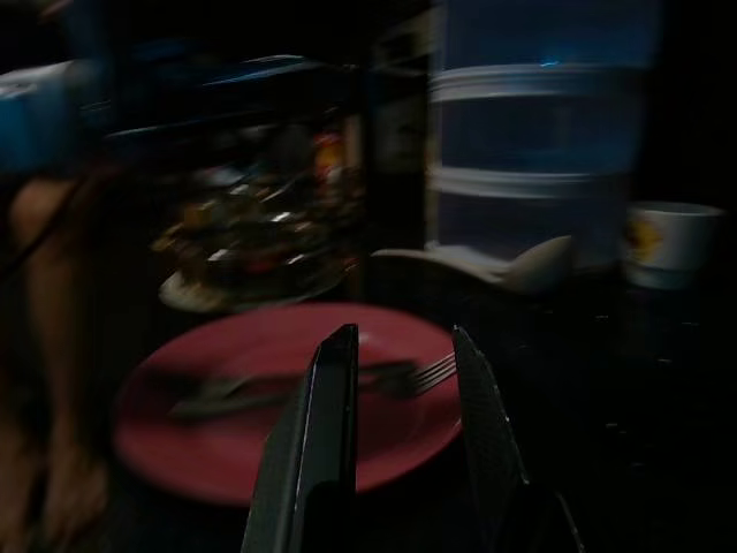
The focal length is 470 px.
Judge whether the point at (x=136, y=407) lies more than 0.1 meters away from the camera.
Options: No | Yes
Yes

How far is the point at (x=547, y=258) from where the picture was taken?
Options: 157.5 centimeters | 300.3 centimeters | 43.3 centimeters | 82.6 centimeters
43.3 centimeters

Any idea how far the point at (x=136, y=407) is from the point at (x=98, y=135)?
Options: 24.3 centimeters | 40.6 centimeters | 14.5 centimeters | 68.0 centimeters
14.5 centimeters

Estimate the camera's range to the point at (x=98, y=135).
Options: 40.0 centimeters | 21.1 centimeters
21.1 centimeters

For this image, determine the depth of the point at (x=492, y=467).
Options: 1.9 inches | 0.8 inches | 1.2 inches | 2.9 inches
2.9 inches

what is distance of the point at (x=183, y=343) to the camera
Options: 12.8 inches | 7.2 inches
12.8 inches

